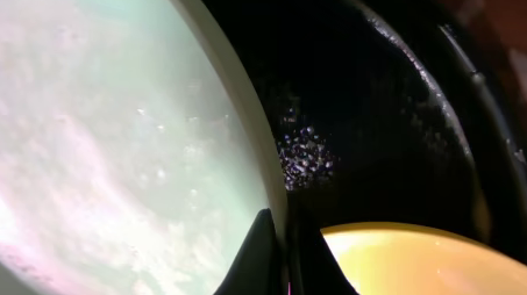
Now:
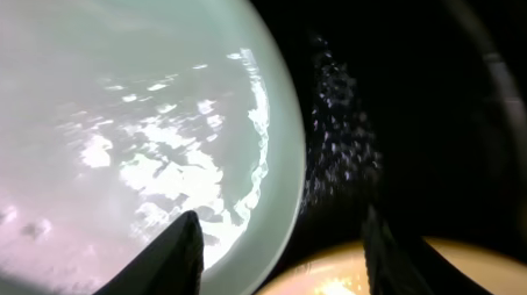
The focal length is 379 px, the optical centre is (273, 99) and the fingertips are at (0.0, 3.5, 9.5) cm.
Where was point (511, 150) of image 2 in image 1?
[451, 150]
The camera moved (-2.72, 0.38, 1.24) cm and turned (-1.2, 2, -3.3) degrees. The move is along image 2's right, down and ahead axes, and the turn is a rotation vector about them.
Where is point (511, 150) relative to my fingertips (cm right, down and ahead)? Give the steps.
Match in image 1: (451, 150)
Lens distortion: small
Corrected for the turn = (451, 150) rotated by (1.2, -2, 3.3) degrees = (432, 151)
Shift in x = 432 - 511 = -79 px
Pixels from centre = 432 - 273 = 159 px
Depth = (focal length * move right - pixels from centre * move ahead) / shift = (379 * (-2.72) - 159 * 1.24) / (-79) = (-1030.88 - 197.16) / (-79) = -1228.04 / (-79) = 15.5 cm
Right of the camera = (x - centre x) * depth / focal length = (511 - 273) * 15.5 / 379 = 9.7 cm
Down from the camera = (y - centre y) * depth / focal length = (150 - 99) * 15.5 / 379 = 2.1 cm
Offset = (right, down, depth) - fingertips = (9.7, 2.1, 15.5) - (0.0, 3.5, 9.5) = (9.7, -1.4, 6.0) cm
Is that point where the fingertips would close? no
